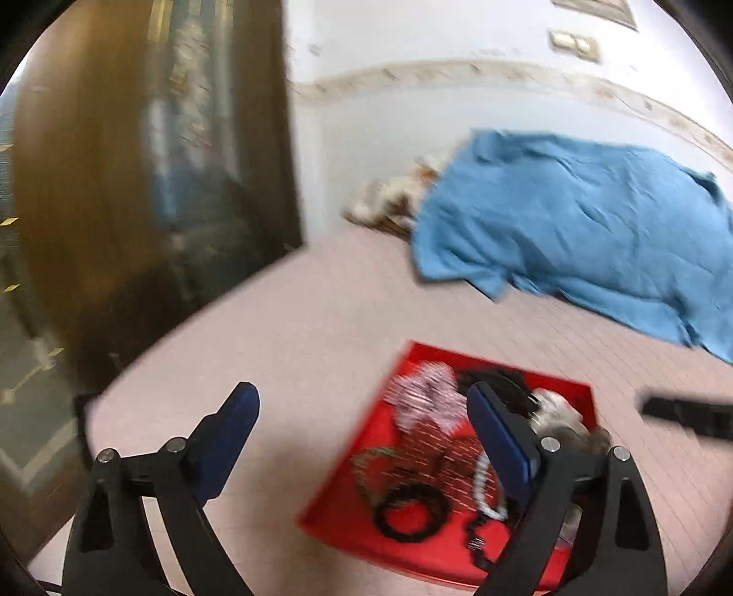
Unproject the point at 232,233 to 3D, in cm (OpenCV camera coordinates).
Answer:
(-45.0, -25.4, 86.7)

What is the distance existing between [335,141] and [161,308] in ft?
2.83

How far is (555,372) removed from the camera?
30.9 centimetres

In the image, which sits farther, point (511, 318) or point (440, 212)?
point (440, 212)

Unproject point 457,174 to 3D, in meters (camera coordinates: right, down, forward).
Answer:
(0.240, -0.340, 0.635)

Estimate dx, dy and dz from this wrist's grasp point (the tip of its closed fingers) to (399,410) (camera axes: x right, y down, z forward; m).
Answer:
(0.034, 0.063, 0.124)

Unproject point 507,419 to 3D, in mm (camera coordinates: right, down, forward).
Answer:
(48, 37, 80)

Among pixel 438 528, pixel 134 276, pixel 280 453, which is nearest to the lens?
pixel 438 528

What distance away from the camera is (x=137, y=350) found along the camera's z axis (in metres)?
0.61

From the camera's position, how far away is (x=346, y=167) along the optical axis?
99.9cm

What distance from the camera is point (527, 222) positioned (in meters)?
0.47

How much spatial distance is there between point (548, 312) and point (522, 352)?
145 mm

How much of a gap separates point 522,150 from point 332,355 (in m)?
0.74

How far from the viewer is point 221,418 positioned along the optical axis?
81mm

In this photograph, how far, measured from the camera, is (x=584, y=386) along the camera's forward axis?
0.24 meters

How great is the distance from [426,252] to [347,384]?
34.4 centimetres

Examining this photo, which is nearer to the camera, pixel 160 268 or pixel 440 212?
pixel 440 212

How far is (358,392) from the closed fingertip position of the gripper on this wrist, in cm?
18.8

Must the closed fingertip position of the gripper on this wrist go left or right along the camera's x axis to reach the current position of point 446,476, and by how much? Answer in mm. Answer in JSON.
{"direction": "right", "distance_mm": 64}

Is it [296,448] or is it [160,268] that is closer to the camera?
[296,448]

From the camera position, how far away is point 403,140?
0.84 metres

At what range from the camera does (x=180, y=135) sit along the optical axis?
576mm

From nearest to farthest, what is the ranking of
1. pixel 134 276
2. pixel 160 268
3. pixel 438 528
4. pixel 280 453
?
pixel 438 528
pixel 280 453
pixel 134 276
pixel 160 268

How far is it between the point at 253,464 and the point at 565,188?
753 millimetres

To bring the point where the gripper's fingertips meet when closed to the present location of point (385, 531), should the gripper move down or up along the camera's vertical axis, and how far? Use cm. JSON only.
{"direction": "down", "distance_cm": 13.1}

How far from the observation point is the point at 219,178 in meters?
0.75

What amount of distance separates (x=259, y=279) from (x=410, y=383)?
1.450ft
